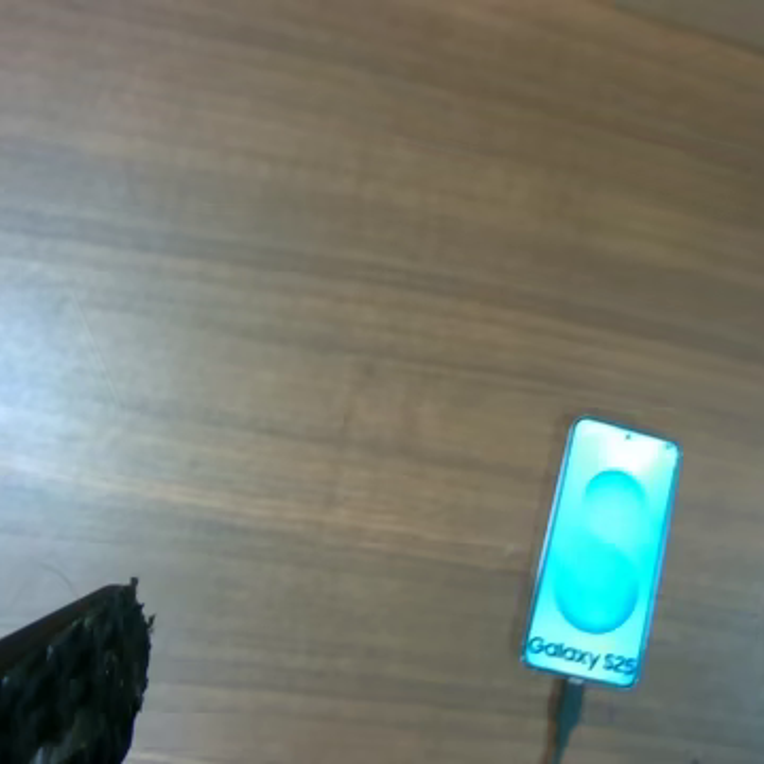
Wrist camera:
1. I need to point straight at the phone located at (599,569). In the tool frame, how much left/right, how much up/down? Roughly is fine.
The alignment correction needed for the phone located at (599,569) in the gripper's own frame is 3 inches right and 8 inches down.
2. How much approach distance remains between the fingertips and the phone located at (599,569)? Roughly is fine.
Projected onto the approach axis, the distance from the fingertips to the phone located at (599,569) comes to 10 inches.
